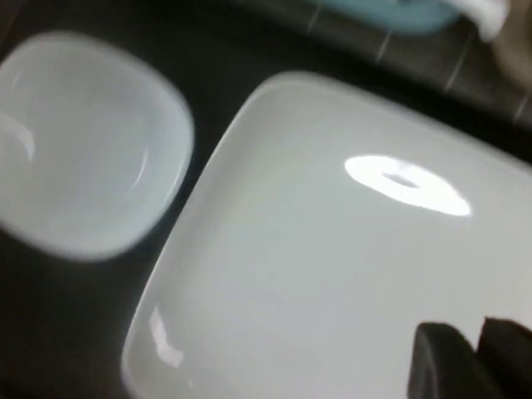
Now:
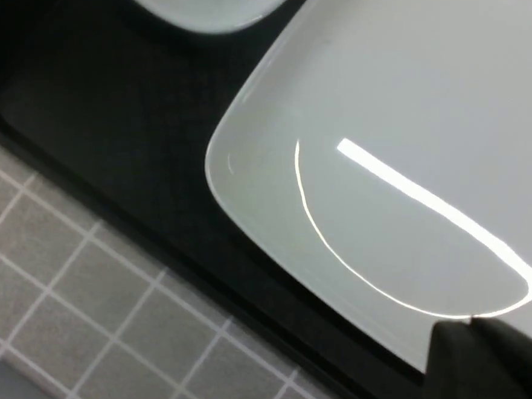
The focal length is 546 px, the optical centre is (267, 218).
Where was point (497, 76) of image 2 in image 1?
[386, 217]
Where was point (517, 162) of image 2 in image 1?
[418, 296]
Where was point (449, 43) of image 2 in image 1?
[336, 192]
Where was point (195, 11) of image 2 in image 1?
[90, 207]
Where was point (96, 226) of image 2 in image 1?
out of view
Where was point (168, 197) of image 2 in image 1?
[101, 390]
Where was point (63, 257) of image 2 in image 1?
out of view
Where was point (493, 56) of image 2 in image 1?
[380, 197]
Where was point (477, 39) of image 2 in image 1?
[362, 183]
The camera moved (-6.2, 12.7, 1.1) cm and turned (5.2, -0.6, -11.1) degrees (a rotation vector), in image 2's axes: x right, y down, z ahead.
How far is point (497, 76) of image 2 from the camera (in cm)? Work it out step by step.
Same point in image 1: (386, 217)
Lens distortion: small
With the camera's turn undone = (386, 217) rotated by (-5.2, 0.6, 11.1) degrees = (386, 290)
Shift in y = 290 - 76 = 214 px
Pixels from centre = 290 - 218 = 72 px
Depth = (focal length * move down - pixels from centre * move ahead) / shift = (546 * 12.7 - 72 * 1.1) / 214 = (6934.2 - 79.2) / 214 = 6855 / 214 = 32.0 cm
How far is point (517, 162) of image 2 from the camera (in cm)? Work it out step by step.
Same point in image 1: (418, 296)
Lens distortion: small
With the camera's turn undone = (418, 296) rotated by (-5.2, 0.6, 11.1) degrees = (404, 376)
Shift in y = 376 - 162 = 214 px
Pixels from centre = 376 - 218 = 158 px
Depth = (focal length * move down - pixels from centre * move ahead) / shift = (546 * 12.7 - 158 * 1.1) / 214 = (6934.2 - 173.8) / 214 = 6760.4 / 214 = 31.6 cm
